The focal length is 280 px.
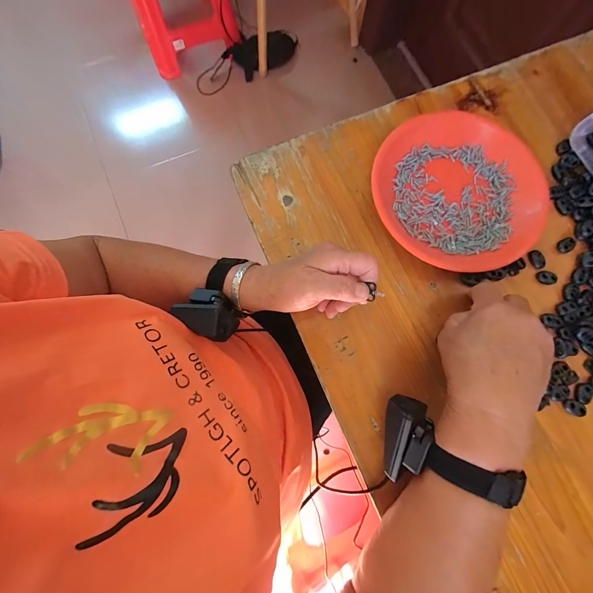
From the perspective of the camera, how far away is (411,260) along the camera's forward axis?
0.327 meters

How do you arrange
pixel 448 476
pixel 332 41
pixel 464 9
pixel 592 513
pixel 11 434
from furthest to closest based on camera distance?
pixel 332 41, pixel 464 9, pixel 592 513, pixel 448 476, pixel 11 434

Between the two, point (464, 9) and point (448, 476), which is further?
point (464, 9)

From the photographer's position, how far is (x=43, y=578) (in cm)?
12.5

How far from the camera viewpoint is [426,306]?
31.7 centimetres

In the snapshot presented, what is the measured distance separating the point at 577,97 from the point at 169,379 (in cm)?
60.6

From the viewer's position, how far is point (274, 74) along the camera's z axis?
1.395 metres

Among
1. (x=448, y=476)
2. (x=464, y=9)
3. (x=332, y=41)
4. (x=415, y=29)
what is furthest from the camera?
(x=332, y=41)

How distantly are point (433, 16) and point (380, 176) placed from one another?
1356mm

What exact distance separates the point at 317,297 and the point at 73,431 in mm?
186

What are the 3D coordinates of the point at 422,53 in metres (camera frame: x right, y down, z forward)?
(0.561, -1.084, 1.251)

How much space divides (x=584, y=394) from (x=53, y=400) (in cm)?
46.8

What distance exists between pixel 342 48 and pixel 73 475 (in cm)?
178.6

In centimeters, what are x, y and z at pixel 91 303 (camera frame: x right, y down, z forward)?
(-15.1, 0.5, 20.7)

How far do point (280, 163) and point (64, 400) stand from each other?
315mm

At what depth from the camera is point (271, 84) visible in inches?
56.22

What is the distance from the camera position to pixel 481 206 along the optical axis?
1.103ft

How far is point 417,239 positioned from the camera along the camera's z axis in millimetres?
325

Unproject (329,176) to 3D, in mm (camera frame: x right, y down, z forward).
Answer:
(40, -147, 344)

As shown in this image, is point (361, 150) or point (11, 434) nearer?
point (11, 434)

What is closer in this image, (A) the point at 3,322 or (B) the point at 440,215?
(A) the point at 3,322

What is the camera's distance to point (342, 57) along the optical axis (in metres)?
1.374

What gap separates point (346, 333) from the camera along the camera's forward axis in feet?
1.016
